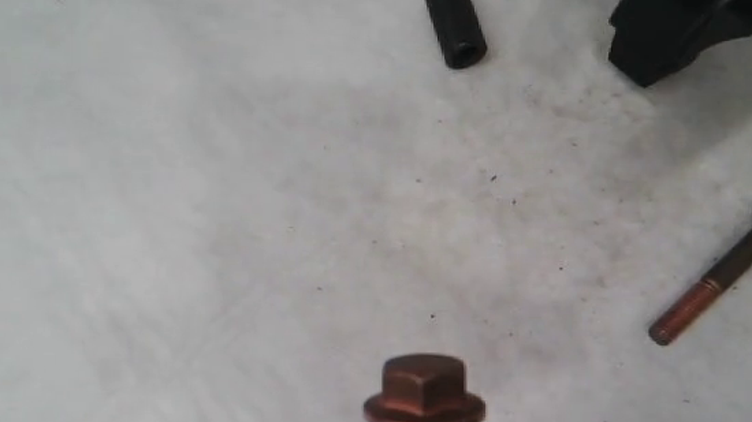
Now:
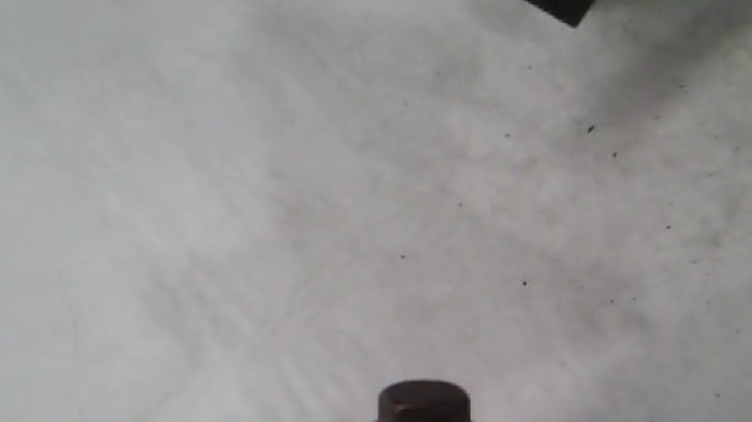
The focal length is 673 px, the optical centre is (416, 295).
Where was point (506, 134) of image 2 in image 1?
[418, 180]
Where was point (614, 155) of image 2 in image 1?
[514, 202]
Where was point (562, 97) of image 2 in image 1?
[469, 150]
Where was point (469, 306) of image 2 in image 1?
[380, 337]
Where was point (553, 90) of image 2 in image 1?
[461, 143]
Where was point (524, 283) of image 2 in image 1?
[432, 316]
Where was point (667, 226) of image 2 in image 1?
[561, 267]
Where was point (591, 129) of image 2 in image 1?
[494, 178]
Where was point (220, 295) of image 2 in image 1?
[138, 323]
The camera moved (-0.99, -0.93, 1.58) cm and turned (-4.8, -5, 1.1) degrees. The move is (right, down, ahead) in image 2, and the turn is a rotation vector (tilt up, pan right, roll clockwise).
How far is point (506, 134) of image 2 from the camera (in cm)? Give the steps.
Same point in image 1: (418, 180)
Lens distortion: small
With the camera's turn undone = (418, 180) rotated by (4.8, 5, -1.1) degrees = (475, 120)
Shift in x = 475 − 506 = -31 px
Pixels from centre = 475 − 416 = 59 px
Depth = (focal length × move right − pixels from centre × move ahead) ÷ shift = (673 × (-0.99) − 59 × 1.58) ÷ (-31) = (-666.27 − 93.22) ÷ (-31) = -759.49 ÷ (-31) = 24.5 cm
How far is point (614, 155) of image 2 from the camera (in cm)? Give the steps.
Same point in image 1: (514, 202)
Lens distortion: small
With the camera's turn undone = (514, 202) rotated by (4.8, 5, -1.1) degrees = (575, 139)
Shift in x = 575 − 614 = -39 px
Pixels from centre = 575 − 416 = 159 px
Depth = (focal length × move right − pixels from centre × move ahead) ÷ shift = (673 × (-0.99) − 159 × 1.58) ÷ (-39) = (-666.27 − 251.22) ÷ (-39) = -917.49 ÷ (-39) = 23.5 cm
